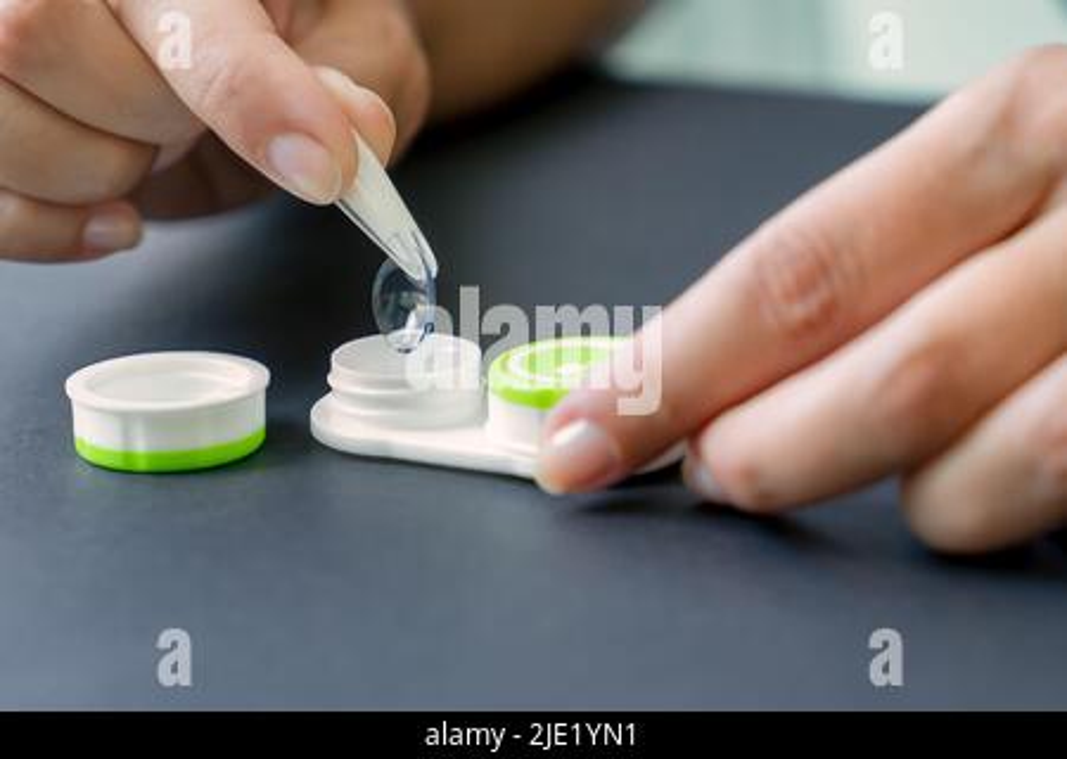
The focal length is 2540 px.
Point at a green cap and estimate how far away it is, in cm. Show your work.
Location: (546, 371)
Edge pixels: (489, 390), (617, 342)
Size in pixels = sqrt((617 - 489)^2 + (390 - 342)^2) = 137 px
Actual size: about 2.0 cm
Distance from the camera = focal length * actual size / size in pixels = 2540 * 2.0 / 137 = 37.1 cm
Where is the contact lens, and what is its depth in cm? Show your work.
Location: (404, 307)
Edge pixels: (392, 262), (413, 349)
Size in pixels = sqrt((413 - 392)^2 + (349 - 262)^2) = 89 px
Actual size: about 1.4 cm
Distance from the camera = focal length * actual size / size in pixels = 2540 * 1.4 / 89 = 40.0 cm
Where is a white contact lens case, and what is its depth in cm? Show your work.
Location: (449, 402)
Edge pixels: (311, 411), (676, 454)
Size in pixels = sqrt((676 - 311)^2 + (454 - 411)^2) = 368 px
Actual size: about 5.5 cm
Distance from the camera = focal length * actual size / size in pixels = 2540 * 5.5 / 368 = 38.0 cm
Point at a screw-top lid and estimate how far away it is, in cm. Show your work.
Location: (169, 411)
Edge pixels: (74, 416), (264, 404)
Size in pixels = sqrt((264 - 74)^2 + (416 - 404)^2) = 190 px
Actual size: about 2.8 cm
Distance from the camera = focal length * actual size / size in pixels = 2540 * 2.8 / 190 = 37.4 cm
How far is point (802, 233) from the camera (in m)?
0.36
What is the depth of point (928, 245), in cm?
35.6
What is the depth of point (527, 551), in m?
0.34
